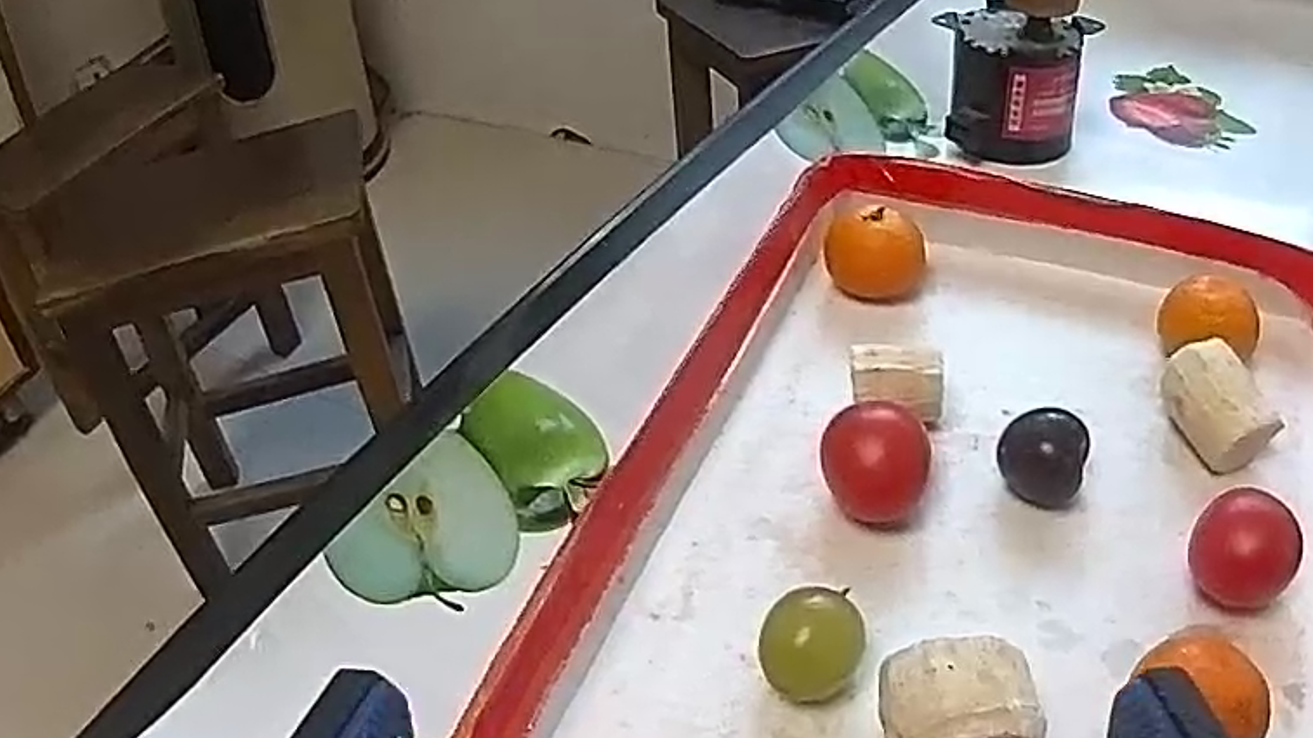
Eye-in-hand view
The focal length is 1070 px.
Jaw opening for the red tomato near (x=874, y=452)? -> 30 mm.
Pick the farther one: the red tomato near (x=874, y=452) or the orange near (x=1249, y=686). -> The red tomato.
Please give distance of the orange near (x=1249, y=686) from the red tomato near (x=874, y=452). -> 117 mm.
